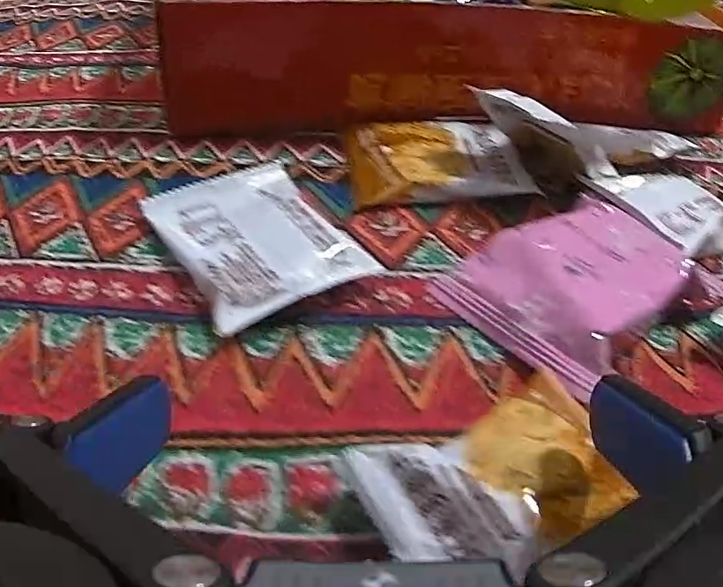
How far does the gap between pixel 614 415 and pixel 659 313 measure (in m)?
0.113

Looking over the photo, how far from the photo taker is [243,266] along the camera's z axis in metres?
0.227

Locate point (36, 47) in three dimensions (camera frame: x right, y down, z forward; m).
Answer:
(-0.223, -0.161, 0.387)

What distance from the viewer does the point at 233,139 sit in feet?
1.016

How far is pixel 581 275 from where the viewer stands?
220 millimetres

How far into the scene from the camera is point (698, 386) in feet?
0.690

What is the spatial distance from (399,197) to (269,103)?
8.3cm

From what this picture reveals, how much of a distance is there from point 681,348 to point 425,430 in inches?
4.12

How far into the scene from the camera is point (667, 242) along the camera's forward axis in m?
0.234

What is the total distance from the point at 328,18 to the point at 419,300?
5.32 inches

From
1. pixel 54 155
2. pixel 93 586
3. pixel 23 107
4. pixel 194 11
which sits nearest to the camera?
pixel 93 586

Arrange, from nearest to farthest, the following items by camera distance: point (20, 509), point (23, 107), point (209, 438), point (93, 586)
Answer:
point (93, 586), point (20, 509), point (209, 438), point (23, 107)

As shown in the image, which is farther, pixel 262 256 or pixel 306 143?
pixel 306 143

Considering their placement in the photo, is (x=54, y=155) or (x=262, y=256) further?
(x=54, y=155)

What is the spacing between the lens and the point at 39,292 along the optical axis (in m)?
0.222

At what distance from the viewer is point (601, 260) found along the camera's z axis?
226 millimetres

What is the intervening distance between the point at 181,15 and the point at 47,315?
0.142m

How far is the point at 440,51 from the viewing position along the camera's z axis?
29.5 cm

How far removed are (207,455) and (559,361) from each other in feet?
0.366

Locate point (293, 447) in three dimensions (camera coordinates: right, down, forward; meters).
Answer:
(-0.020, 0.045, 0.187)

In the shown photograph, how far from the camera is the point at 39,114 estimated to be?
0.318m

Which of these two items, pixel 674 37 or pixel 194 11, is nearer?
pixel 194 11

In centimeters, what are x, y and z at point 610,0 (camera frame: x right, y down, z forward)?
(12.8, -14.8, 29.6)
